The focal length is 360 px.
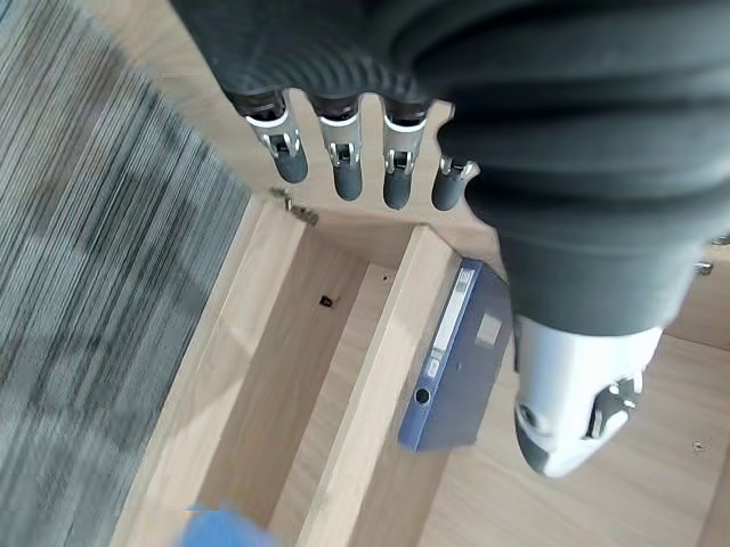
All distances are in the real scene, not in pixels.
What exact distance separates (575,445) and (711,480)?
0.680 meters

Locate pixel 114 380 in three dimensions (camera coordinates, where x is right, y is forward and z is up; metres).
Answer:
(-0.477, 0.661, -0.163)

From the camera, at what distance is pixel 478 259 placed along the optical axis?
55.5 cm

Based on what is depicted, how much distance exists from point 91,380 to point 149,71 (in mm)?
526

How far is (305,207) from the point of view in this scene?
679 mm

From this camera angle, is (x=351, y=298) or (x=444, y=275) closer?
(x=444, y=275)

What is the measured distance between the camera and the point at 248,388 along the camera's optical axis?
804 millimetres

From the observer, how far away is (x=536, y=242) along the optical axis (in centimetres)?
6.4

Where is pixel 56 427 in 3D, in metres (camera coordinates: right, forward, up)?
(-0.543, 0.611, -0.234)

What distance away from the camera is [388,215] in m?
0.523

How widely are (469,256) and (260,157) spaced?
375 mm

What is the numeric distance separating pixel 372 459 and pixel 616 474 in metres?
0.401

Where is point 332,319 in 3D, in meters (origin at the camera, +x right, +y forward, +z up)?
(-0.108, 0.930, -0.073)

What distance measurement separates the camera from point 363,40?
0.065 m

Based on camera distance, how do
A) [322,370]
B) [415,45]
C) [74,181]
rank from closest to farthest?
[415,45]
[74,181]
[322,370]

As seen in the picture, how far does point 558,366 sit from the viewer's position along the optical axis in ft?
0.241

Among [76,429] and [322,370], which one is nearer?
[76,429]

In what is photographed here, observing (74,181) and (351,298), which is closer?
(74,181)

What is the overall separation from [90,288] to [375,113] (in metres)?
0.567

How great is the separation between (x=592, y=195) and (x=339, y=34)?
5.2cm

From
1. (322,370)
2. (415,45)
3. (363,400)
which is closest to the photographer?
(415,45)

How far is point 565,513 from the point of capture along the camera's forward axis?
1.985 ft

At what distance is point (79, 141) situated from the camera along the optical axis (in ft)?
1.829
